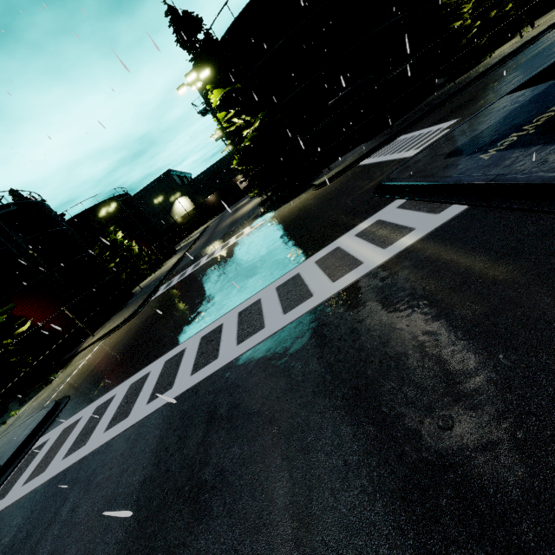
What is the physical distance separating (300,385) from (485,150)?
7.41 m

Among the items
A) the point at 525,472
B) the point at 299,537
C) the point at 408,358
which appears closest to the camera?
the point at 525,472

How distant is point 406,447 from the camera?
282cm

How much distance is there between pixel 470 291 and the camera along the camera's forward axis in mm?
3969

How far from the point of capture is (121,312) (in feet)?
75.4

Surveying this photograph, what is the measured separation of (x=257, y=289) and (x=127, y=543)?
6472 millimetres

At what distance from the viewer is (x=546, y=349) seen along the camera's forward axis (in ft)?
9.19

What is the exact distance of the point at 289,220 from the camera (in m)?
15.4

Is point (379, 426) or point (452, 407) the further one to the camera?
point (379, 426)

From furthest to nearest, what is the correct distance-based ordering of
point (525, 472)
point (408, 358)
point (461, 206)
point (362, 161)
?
1. point (362, 161)
2. point (461, 206)
3. point (408, 358)
4. point (525, 472)

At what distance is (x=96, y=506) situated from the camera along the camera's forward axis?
4.91 metres

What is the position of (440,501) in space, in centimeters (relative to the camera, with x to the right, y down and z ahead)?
(137, 189, 234)

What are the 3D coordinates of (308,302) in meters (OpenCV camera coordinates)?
(0.72, 0.58, 6.50)

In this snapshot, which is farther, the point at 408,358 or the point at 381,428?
the point at 408,358

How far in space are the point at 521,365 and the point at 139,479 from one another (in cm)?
591

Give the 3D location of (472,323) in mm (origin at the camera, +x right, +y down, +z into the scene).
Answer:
(2484, 581, 3541)

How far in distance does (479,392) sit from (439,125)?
47.5ft

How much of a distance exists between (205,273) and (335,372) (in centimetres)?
1385

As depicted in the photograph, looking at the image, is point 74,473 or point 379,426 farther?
point 74,473

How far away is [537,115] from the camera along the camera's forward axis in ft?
22.6

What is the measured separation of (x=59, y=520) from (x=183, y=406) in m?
2.84

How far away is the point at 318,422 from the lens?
3658 millimetres

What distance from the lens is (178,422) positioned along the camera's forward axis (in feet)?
18.2
